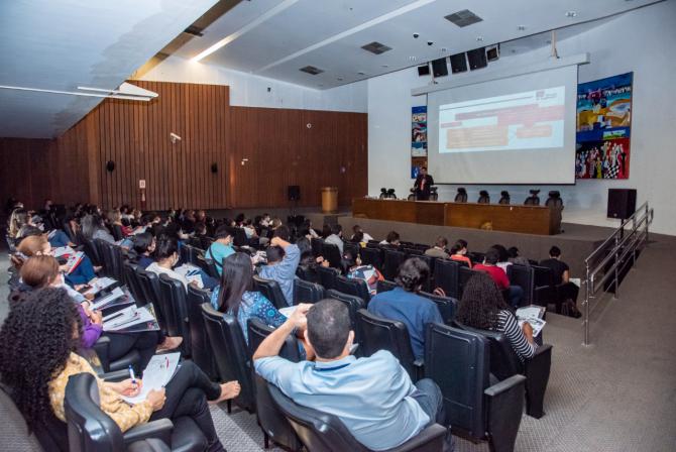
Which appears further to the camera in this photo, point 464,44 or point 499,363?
point 464,44

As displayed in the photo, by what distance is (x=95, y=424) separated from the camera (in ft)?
4.66

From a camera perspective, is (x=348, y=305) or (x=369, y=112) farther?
(x=369, y=112)

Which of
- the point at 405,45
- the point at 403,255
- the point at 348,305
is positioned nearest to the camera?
the point at 348,305

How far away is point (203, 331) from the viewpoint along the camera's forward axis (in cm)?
333

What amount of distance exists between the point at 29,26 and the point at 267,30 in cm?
769

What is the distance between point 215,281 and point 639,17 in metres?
10.3

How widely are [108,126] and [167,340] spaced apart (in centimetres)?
1207

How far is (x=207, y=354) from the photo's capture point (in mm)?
3361

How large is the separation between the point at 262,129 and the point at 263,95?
3.91 ft

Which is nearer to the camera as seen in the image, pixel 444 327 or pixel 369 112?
pixel 444 327

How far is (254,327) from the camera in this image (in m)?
2.49

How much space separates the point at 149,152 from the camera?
1445 cm

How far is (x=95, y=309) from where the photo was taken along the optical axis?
3.24 m

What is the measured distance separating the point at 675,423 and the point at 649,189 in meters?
8.03

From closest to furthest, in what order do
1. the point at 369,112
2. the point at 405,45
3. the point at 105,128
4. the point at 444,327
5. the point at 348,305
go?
the point at 444,327 → the point at 348,305 → the point at 405,45 → the point at 105,128 → the point at 369,112

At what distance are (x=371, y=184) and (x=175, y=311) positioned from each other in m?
13.3

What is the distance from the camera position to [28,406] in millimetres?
1726

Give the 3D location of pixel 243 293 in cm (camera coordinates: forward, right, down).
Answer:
(294, -59, 42)

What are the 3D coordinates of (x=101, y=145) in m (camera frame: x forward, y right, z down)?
(13.86, -6.95, -2.36)

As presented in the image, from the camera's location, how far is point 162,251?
409 cm

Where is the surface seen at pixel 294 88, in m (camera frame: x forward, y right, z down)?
(16.58, -1.54, -4.84)

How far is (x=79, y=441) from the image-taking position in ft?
4.80
